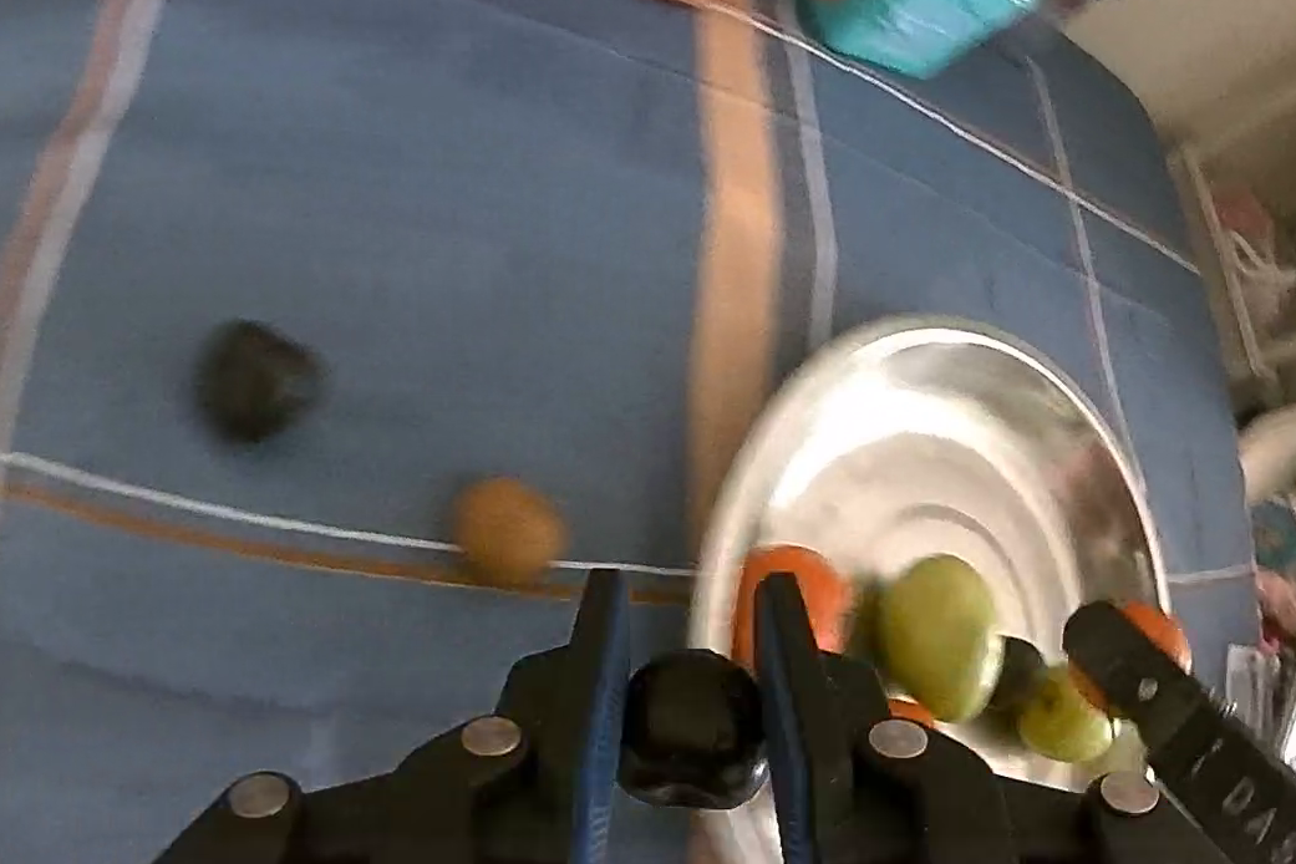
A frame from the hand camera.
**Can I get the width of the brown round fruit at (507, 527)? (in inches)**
1.0

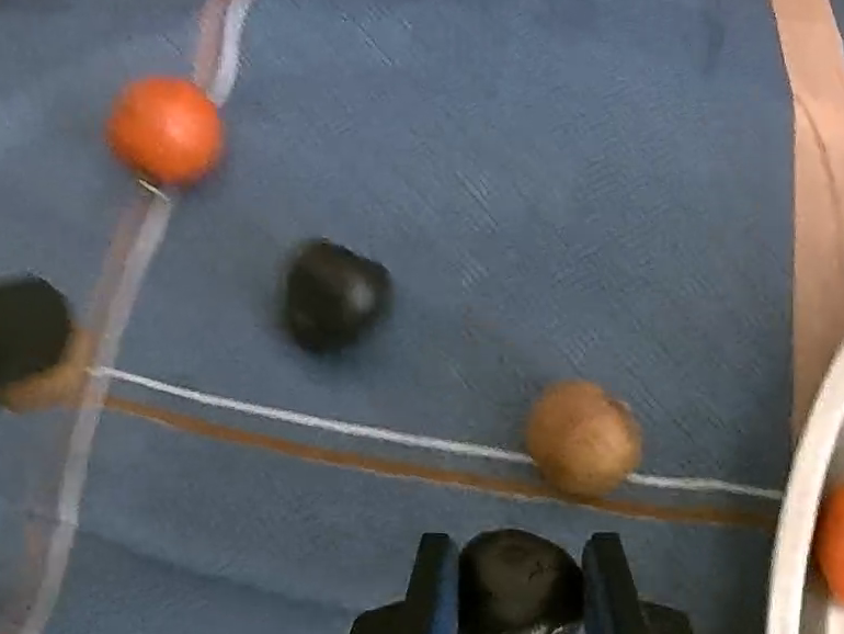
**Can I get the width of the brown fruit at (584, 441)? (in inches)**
1.0

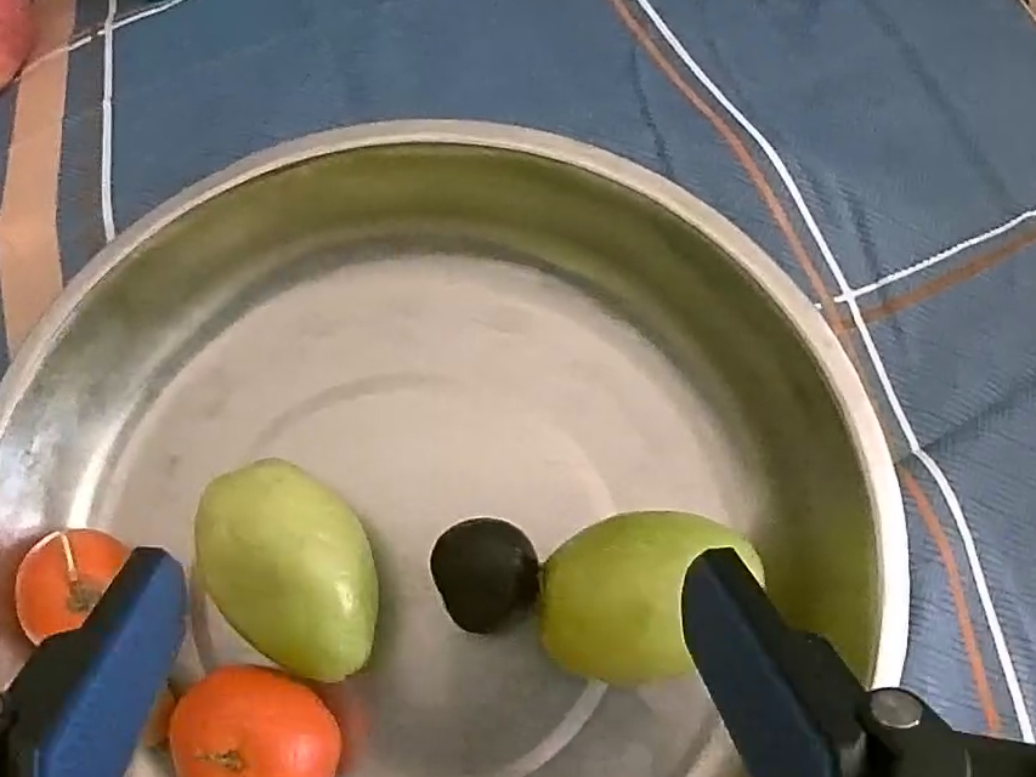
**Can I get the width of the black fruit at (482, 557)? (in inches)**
1.0

